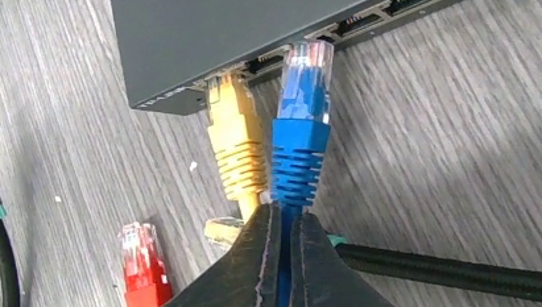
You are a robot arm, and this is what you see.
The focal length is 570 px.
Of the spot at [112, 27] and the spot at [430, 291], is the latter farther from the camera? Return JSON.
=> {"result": false}
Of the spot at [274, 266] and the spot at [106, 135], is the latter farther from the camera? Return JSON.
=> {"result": true}
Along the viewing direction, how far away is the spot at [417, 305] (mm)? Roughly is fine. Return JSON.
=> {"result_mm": 147}
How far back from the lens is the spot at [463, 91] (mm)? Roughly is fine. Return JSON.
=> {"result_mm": 142}
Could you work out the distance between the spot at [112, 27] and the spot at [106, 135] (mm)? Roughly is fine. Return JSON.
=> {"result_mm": 41}
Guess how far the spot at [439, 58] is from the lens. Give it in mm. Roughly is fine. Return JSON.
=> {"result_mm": 146}
